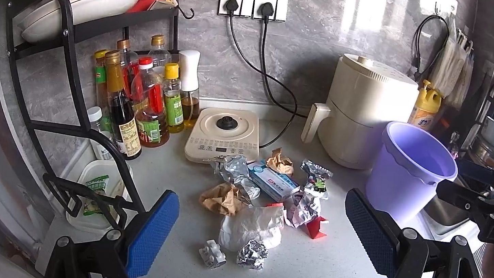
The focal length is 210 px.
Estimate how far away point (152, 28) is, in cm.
47.1
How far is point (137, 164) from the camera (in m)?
0.421
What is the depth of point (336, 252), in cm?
31.3
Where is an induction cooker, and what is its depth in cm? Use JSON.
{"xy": [224, 134], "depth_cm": 51.8}
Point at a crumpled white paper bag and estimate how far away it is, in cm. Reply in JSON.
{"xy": [251, 229], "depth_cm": 30.7}
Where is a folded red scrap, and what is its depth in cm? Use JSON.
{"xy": [316, 227], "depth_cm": 33.3}
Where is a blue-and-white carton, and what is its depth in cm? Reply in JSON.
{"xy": [273, 183], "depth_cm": 39.8}
